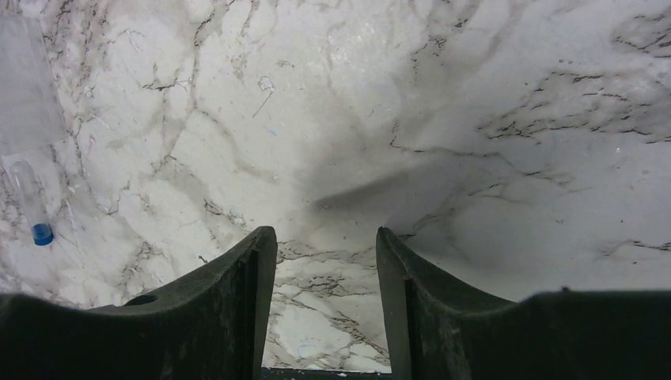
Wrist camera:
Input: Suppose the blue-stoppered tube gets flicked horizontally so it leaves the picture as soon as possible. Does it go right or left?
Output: left
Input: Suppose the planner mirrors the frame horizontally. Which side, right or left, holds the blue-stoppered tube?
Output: right
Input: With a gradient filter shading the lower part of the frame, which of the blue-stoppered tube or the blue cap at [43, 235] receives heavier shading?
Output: the blue cap
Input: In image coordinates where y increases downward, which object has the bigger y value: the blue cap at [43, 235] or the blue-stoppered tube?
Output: the blue cap
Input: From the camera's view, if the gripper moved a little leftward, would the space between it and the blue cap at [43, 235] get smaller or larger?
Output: smaller
